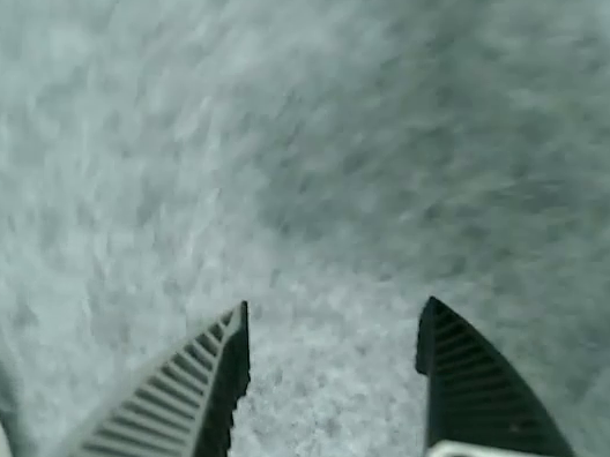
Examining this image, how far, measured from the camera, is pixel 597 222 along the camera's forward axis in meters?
0.131

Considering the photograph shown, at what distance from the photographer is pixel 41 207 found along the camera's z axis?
139 millimetres

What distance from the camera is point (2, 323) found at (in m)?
0.150

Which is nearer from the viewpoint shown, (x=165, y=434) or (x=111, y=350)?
(x=165, y=434)

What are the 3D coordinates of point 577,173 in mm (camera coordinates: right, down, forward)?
(65, -13, 127)

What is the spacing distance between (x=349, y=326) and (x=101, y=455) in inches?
3.03

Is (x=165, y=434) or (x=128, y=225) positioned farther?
(x=128, y=225)

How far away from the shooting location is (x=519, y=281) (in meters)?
0.137

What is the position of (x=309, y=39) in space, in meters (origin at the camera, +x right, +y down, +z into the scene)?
(0.001, -0.043, 0.119)

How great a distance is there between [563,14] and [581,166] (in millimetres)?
35

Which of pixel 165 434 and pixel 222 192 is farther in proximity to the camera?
pixel 222 192

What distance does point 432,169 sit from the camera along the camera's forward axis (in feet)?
0.419

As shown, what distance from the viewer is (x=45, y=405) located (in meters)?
0.157

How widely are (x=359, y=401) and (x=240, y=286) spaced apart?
48mm

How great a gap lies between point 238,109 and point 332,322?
62mm

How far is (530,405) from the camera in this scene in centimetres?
8.8

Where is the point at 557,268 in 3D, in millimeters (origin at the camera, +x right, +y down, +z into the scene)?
(64, 10, 136)

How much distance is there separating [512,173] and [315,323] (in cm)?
6.3

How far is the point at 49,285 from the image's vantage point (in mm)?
146

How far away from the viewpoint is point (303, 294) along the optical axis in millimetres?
140
